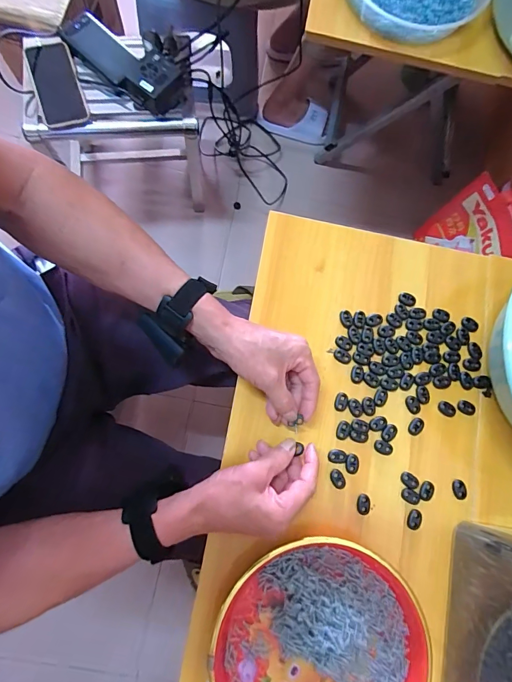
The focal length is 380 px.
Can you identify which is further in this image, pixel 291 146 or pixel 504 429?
pixel 291 146

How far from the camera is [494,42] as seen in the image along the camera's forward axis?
527 millimetres

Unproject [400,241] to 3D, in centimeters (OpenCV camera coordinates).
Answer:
(18.2, -12.6, 47.7)

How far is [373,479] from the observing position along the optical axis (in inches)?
17.05

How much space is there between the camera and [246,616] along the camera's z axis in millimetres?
398

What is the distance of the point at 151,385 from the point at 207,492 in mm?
199

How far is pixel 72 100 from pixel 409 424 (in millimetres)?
729

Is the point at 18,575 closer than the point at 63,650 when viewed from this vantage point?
Yes

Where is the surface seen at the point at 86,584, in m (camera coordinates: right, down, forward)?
(-0.149, 0.214, 0.332)

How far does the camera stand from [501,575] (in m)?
0.388

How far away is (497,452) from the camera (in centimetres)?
44.7

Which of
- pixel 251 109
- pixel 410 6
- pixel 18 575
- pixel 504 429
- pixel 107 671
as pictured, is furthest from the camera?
pixel 251 109

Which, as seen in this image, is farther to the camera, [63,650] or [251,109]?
[251,109]

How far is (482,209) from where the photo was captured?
2.521 ft

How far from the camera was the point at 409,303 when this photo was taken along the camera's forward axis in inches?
18.47

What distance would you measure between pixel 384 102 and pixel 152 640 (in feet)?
4.631

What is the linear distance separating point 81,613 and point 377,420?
81.9 cm

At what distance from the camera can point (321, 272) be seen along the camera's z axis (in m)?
0.469

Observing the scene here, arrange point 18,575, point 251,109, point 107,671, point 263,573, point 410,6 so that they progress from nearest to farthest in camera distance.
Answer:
1. point 18,575
2. point 263,573
3. point 410,6
4. point 107,671
5. point 251,109

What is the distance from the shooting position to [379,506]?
16.89 inches

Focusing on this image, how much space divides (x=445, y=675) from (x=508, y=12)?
0.795 meters

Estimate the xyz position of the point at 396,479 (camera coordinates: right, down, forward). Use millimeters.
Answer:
(161, 160, 435)

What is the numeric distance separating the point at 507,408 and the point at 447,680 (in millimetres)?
294
